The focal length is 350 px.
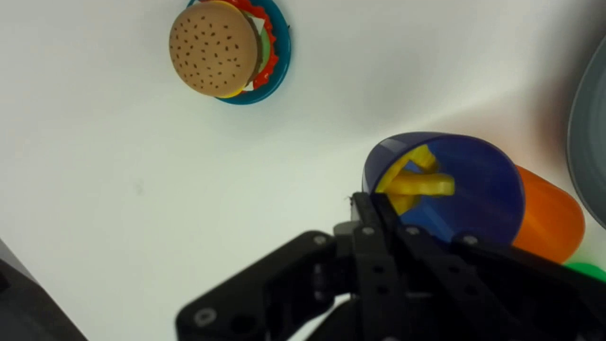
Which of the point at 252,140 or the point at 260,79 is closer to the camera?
the point at 260,79

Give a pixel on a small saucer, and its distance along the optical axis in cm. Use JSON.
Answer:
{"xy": [282, 52], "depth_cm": 28.5}

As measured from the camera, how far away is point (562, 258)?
0.244 m

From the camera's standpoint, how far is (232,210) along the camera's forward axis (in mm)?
378

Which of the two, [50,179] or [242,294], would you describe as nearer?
[242,294]

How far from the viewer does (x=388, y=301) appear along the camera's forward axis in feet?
0.278

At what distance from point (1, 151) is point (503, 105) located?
537 millimetres

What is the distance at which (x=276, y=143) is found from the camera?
1.096 ft

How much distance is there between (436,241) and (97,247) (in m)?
0.457

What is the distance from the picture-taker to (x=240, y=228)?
0.386 meters

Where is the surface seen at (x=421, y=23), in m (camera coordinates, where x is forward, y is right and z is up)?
(0.269, 0.090, 0.114)

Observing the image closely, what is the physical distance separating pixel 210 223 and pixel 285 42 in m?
0.217

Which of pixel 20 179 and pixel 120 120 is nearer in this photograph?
pixel 120 120

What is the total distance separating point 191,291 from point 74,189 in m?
0.187

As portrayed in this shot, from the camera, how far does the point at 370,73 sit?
291 mm

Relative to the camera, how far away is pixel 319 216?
1.179 ft

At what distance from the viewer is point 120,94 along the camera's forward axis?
1.137 ft

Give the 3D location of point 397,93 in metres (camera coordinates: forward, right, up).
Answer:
(0.293, 0.079, 0.066)
